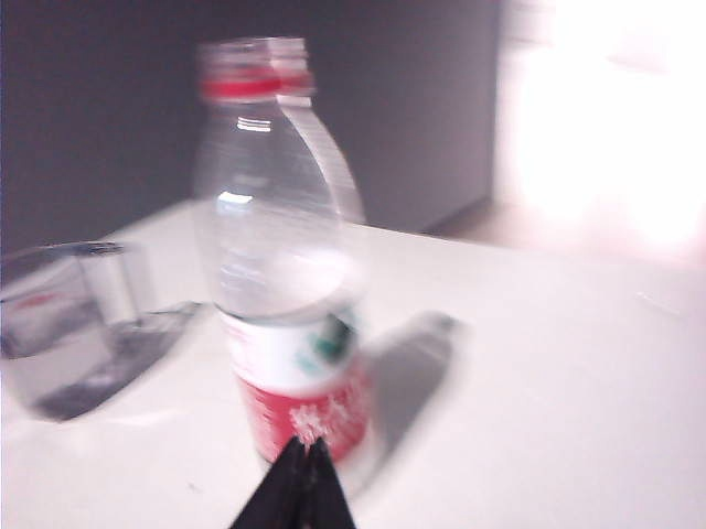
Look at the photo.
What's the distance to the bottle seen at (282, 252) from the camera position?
20.2cm
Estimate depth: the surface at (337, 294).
21.9cm
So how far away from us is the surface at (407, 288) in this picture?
46.6cm
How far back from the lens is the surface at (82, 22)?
100.9cm
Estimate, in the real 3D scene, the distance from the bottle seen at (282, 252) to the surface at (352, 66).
148.9cm
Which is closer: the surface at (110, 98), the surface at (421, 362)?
the surface at (421, 362)
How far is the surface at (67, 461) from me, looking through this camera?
32.3cm
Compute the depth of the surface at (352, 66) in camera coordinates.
156.1cm
